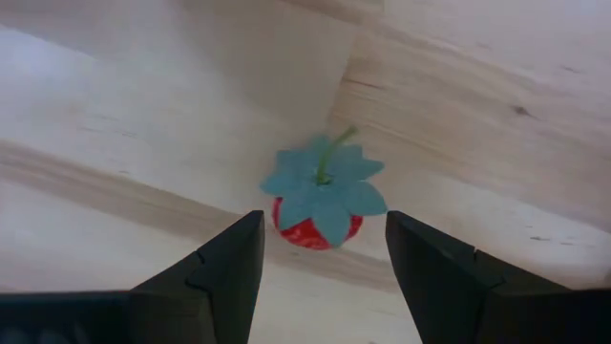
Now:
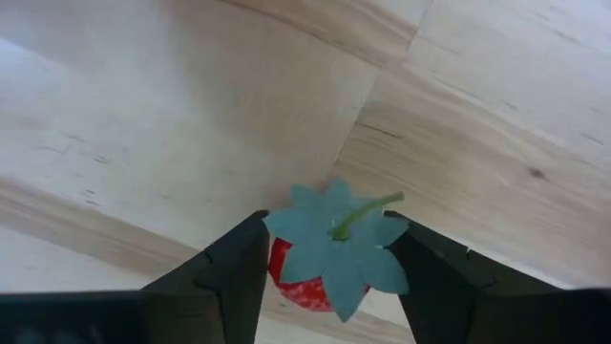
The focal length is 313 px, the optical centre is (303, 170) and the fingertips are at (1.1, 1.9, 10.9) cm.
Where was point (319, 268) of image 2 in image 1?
[308, 210]
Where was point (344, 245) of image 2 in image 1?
[327, 187]
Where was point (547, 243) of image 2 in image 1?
[541, 178]
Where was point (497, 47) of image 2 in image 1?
out of view
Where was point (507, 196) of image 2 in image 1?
[496, 136]
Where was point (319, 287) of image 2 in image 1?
[312, 226]
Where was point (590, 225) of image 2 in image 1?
[581, 157]
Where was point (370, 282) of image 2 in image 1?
[355, 212]
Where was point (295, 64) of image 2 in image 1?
[284, 32]
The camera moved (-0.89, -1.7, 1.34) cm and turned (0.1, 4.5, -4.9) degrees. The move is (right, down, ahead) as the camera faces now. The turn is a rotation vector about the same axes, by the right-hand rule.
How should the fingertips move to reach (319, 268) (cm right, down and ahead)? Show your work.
Match in image 1: (308, 210)
Lens distortion: small
Without the rotation = (308, 210) rotated by (-0.1, -4.5, 4.9) degrees = (280, 210)
Disparity in y = 210 - 268 = -58 px
Pixels from centre = 210 - 170 = 40 px
Depth = (focal length * move down - pixels from centre * move ahead) / disparity = (313 * (-1.7) - 40 * 1.34) / (-58) = (-532.1 - 53.6) / (-58) = -585.7 / (-58) = 10.1 cm
Right of the camera = (x - centre x) * depth / focal length = (319 - 303) * 10.1 / 313 = 0.5 cm
Down from the camera = (y - centre y) * depth / focal length = (268 - 170) * 10.1 / 313 = 3.2 cm
From the fingertips = (right, down, depth) - fingertips = (0.5, 3.2, 10.1) - (1.1, 1.9, 10.9) = (-0.6, 1.3, -0.8) cm
Between the fingers? yes
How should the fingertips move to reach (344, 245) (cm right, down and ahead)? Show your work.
Match in image 1: (327, 187)
Lens distortion: small
Without the rotation = (327, 187) rotated by (-0.1, -4.5, 4.9) degrees = (301, 188)
Disparity in y = 188 - 245 = -57 px
Pixels from centre = 188 - 170 = 18 px
Depth = (focal length * move down - pixels from centre * move ahead) / disparity = (313 * (-1.7) - 18 * 1.34) / (-57) = (-532.1 - 24.12) / (-57) = -556.22 / (-57) = 9.8 cm
Right of the camera = (x - centre x) * depth / focal length = (344 - 303) * 9.8 / 313 = 1.3 cm
Down from the camera = (y - centre y) * depth / focal length = (245 - 170) * 9.8 / 313 = 2.3 cm
From the fingertips = (right, down, depth) - fingertips = (1.3, 2.3, 9.8) - (1.1, 1.9, 10.9) = (0.2, 0.4, -1.1) cm
Between the fingers? yes
